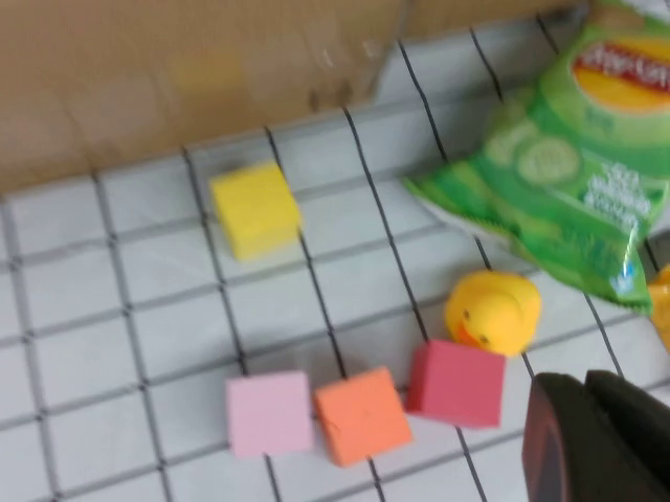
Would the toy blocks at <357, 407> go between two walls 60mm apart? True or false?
true
